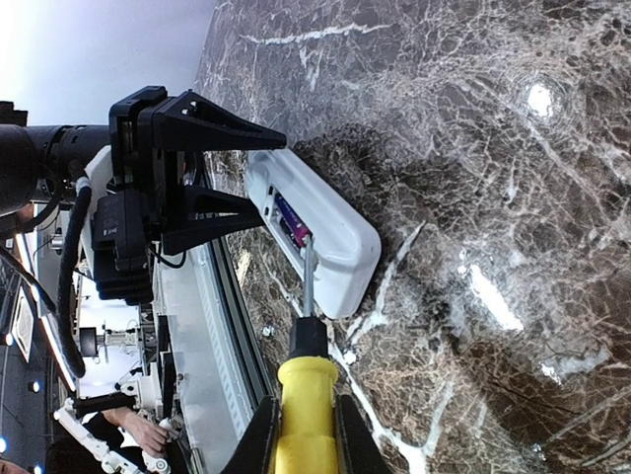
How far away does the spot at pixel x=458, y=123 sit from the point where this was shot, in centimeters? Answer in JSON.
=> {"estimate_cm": 10.8}
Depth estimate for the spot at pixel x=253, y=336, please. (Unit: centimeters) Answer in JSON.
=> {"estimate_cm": 27.4}
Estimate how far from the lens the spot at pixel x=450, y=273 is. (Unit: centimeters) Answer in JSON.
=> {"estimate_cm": 11.3}
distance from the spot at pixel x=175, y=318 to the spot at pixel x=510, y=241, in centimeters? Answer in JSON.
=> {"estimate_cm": 69.1}
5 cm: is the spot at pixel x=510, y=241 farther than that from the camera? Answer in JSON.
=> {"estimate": true}
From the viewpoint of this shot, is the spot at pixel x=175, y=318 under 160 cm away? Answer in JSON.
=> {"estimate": true}
